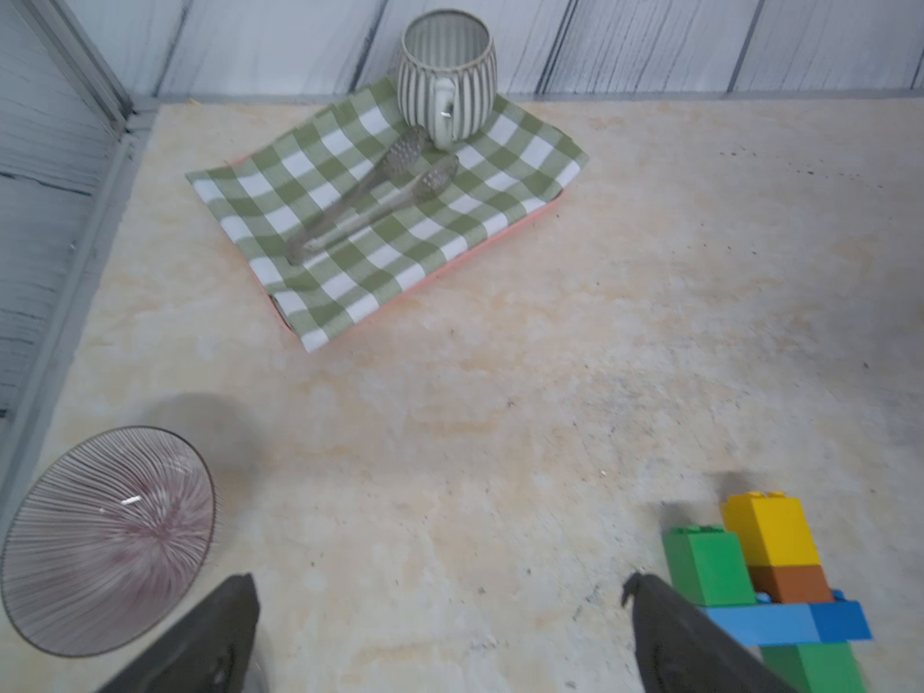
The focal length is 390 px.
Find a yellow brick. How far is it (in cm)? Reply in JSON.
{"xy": [769, 525], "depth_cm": 25.3}
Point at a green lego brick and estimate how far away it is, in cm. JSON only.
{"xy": [703, 552], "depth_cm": 24.8}
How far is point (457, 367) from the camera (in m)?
0.278
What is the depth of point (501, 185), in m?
0.323
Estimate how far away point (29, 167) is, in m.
0.363
